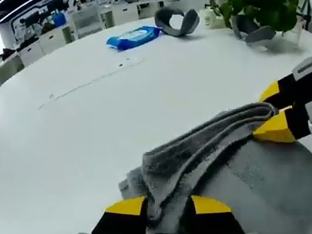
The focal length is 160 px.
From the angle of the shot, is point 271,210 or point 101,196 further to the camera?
point 101,196

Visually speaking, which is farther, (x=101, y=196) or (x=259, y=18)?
(x=259, y=18)

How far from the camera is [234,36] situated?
1.650 feet

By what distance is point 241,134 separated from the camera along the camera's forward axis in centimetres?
14.7

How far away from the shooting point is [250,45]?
0.423m

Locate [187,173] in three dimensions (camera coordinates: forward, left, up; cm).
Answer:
(12.8, -2.6, -4.7)

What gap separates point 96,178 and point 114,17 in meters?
2.608

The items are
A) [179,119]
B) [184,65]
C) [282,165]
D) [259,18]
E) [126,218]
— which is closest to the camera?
[126,218]

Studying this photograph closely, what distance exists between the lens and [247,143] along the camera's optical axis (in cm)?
14.0

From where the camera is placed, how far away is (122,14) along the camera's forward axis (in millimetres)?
2135

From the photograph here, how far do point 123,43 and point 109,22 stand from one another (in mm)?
2271

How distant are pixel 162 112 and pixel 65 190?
18.3cm

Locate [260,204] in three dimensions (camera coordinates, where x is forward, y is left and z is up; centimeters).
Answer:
(9.5, -8.1, -7.0)

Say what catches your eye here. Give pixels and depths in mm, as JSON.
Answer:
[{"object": "grey towel", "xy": [241, 167], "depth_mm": 123}, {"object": "white table", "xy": [87, 129], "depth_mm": 250}]

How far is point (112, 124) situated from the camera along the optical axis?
24.8cm

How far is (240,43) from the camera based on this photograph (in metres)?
0.444

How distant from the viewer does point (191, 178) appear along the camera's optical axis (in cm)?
12.3

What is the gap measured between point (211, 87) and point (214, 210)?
9.45 inches
